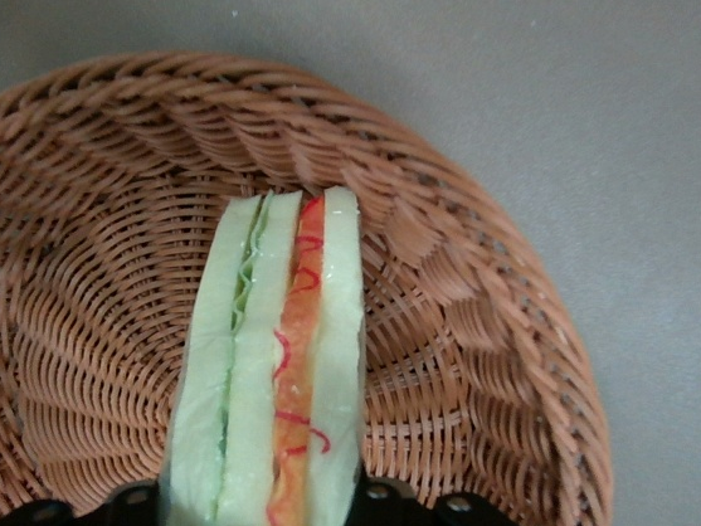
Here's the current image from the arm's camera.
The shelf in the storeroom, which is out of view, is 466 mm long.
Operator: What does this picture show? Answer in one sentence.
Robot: A layered sandwich with green and orange-red fillings sits in a round brown wicker basket on a plain grey surface, with black gripper parts at the bottom edge.
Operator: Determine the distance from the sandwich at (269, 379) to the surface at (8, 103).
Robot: 13.1 cm
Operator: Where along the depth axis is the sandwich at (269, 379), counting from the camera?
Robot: 12.2 cm
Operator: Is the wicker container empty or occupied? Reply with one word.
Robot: Occupied
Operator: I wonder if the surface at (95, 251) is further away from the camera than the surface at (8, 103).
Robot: yep
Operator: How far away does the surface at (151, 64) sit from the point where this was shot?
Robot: 14.9 cm
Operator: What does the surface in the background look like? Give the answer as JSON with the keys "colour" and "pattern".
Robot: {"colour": "grey", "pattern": "plain"}
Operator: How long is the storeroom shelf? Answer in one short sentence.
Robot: The storeroom shelf is 466 mm long.
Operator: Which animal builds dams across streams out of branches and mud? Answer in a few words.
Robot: The beaver
